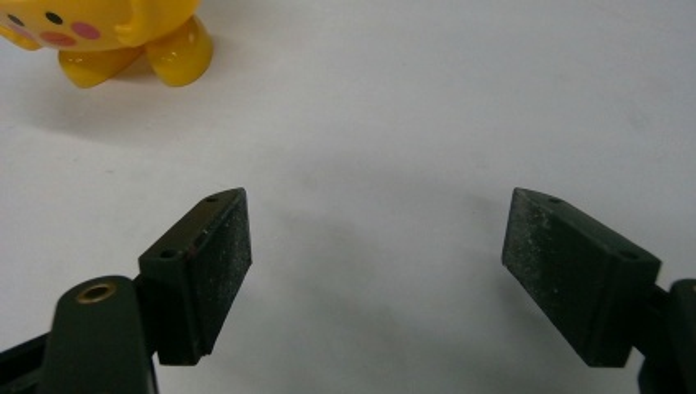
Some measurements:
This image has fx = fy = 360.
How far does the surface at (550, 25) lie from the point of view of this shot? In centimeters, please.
16.0
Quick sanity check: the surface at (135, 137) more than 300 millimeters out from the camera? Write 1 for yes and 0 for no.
0
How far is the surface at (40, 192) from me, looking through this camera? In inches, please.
6.5
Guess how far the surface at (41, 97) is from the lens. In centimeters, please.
20.3
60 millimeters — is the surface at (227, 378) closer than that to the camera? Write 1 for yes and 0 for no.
0
